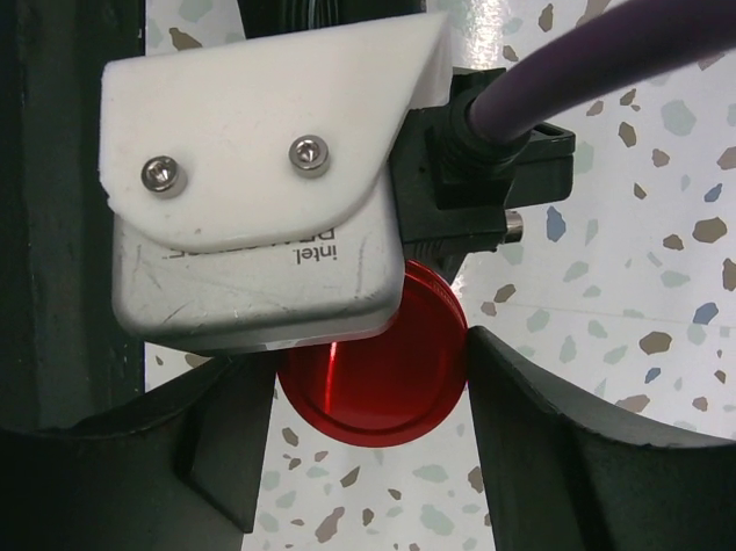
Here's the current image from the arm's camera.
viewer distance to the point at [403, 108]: 63 mm
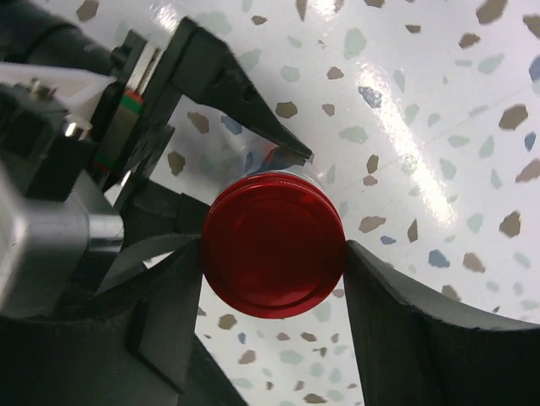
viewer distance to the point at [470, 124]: 228 mm
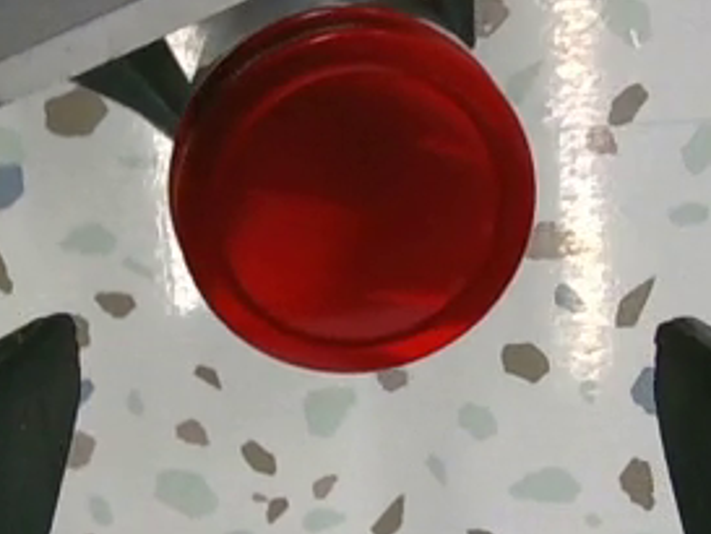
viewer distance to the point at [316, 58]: 165 mm
